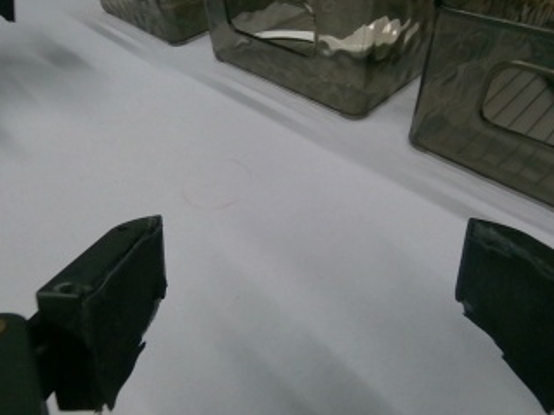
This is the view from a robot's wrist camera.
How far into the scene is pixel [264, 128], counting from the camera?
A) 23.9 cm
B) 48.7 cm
A
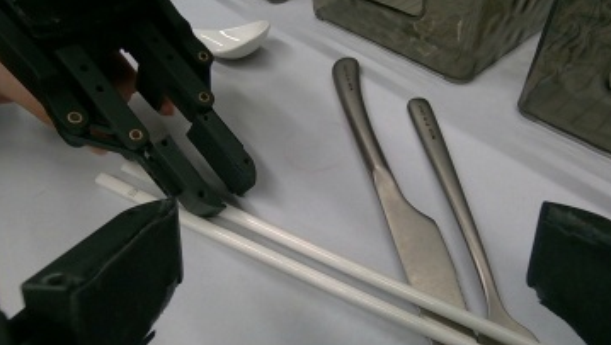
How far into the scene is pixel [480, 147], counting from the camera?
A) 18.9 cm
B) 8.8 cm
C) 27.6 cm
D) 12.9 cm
A
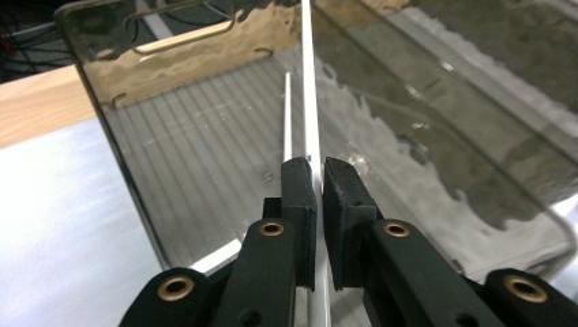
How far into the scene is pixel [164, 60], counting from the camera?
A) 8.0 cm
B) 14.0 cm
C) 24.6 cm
C
